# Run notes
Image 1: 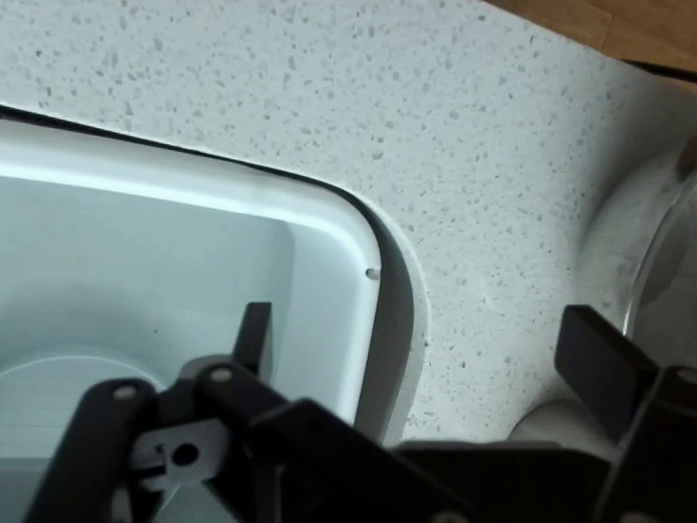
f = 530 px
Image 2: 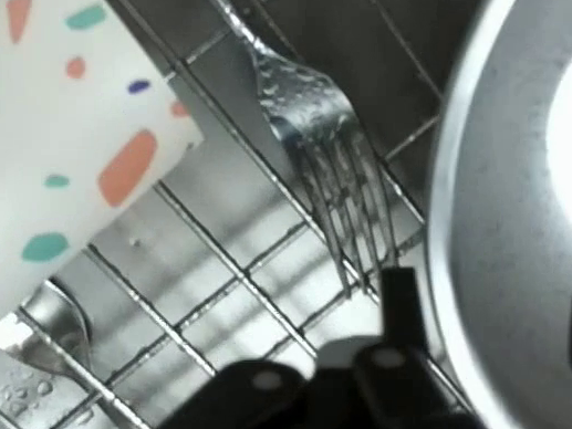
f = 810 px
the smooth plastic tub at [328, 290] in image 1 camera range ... 13 inches
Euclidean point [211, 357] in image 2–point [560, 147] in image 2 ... 5 inches
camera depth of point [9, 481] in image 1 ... 16 inches
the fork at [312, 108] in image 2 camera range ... 9 inches
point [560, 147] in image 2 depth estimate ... 9 inches
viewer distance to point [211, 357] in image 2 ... 10 inches
